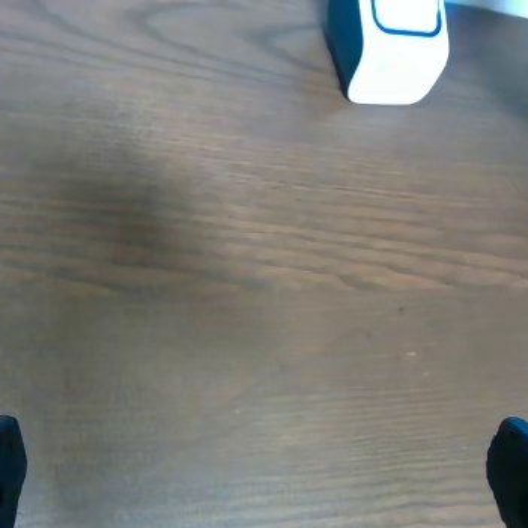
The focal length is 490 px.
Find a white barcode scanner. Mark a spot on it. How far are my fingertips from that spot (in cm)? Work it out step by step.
Where the fingertips would meet: at (251, 445), depth ≈ 9.5 cm
White barcode scanner: at (388, 42), depth ≈ 40.3 cm
Forward = object depth - fingertip depth = 40.3 - 9.5 = 30.8 cm
Right of the fingertips ≈ 11.1 cm
Down from the fingertips ≈ -22.4 cm
Straight-line distance = sqrt(forward^2 + right^2 + down^2) = sqrt(30.8^2 + 11.1^2 + (-22.4)^2) = 39.7 cm
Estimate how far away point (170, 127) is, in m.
0.388
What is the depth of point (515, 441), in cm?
8.7
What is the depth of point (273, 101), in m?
0.428
